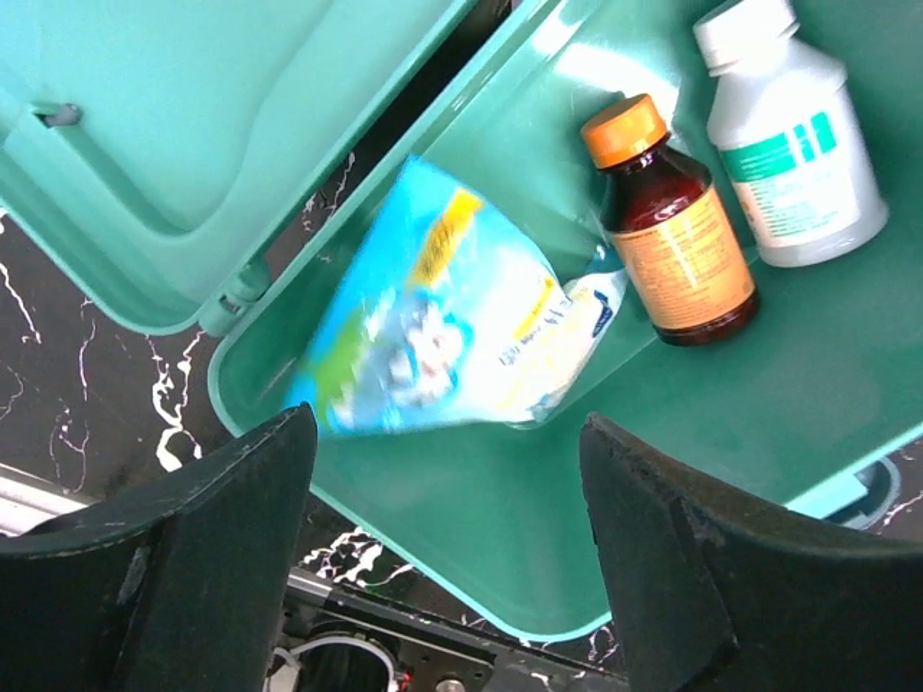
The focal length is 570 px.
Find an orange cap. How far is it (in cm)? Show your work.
Position in the image: (626, 133)
Edge pixels: (588, 150), (657, 112)
Size in the image = √((657 − 588)² + (150 − 112)²) = 79 px
True size ≈ 2.7 cm
Depth = focal length × true size / size in the image = 570 × 2.7 / 79 = 19.5 cm
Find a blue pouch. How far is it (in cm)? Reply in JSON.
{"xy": [433, 325], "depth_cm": 18.2}
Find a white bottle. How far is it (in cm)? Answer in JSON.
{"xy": [786, 137], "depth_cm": 19.5}
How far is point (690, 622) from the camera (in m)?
0.079
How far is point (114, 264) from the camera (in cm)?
18.7
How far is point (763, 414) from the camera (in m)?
0.199
